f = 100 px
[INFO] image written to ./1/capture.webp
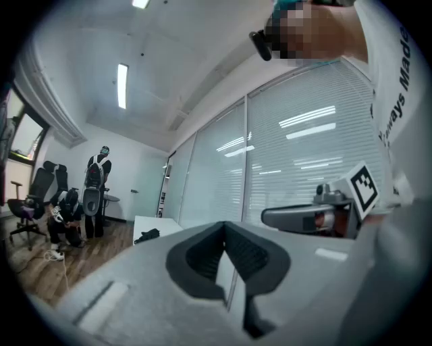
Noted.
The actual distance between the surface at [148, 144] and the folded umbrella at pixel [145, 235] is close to 3.10 m.
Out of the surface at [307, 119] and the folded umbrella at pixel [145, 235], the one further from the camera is the folded umbrella at pixel [145, 235].
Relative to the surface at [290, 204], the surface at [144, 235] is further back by 0.16 m.
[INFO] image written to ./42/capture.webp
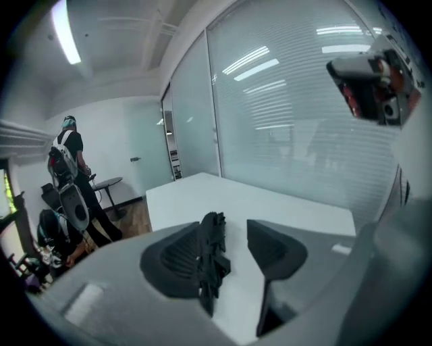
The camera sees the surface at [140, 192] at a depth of 2.02 m.
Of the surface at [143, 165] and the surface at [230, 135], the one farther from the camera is the surface at [143, 165].
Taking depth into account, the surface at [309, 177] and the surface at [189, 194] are 0.67 m apart.
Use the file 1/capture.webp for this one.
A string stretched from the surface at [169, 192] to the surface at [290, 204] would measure 2.20 m.
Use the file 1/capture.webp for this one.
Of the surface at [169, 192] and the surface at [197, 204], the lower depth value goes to the surface at [197, 204].
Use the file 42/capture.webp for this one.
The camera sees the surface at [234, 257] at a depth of 0.22 m.
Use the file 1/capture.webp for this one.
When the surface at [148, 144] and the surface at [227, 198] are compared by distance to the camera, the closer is the surface at [227, 198].
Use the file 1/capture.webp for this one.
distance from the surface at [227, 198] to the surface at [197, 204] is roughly 0.48 m
